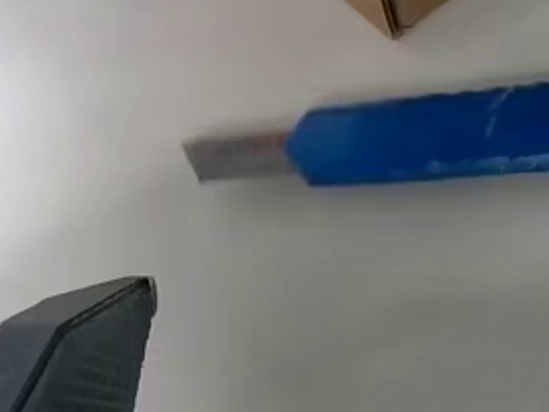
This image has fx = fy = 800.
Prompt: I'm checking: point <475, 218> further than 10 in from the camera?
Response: no

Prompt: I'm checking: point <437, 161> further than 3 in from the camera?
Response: yes

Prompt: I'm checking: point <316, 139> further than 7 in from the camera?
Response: no

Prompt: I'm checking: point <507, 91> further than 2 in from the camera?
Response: yes

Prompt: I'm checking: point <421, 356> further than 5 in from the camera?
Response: no

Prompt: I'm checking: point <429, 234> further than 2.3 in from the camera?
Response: yes

